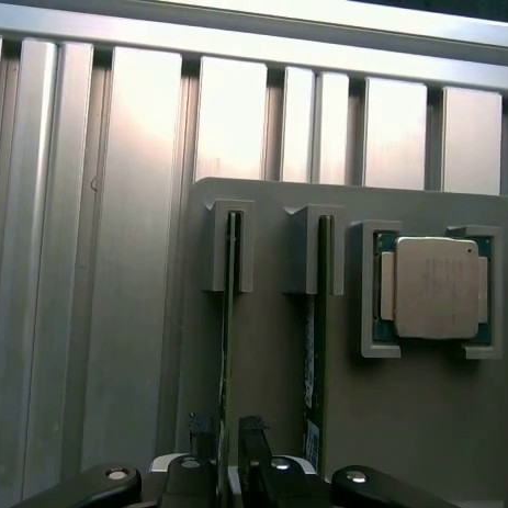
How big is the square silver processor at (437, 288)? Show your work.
Real span ~ 4.3 cm
Edges: (437, 238), (437, 339)
Apparent span = 339 - 238 = 101 px
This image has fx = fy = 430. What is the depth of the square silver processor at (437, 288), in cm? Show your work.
Depth = focal length * real span / apparent span = 430 * 4.3 / 101 = 18.3 cm
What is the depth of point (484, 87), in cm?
21.2
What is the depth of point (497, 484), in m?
0.20
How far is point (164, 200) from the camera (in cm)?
19.2
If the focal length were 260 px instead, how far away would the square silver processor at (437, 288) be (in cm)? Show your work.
Depth = focal length * real span / apparent span = 260 * 4.3 / 101 = 11.1 cm
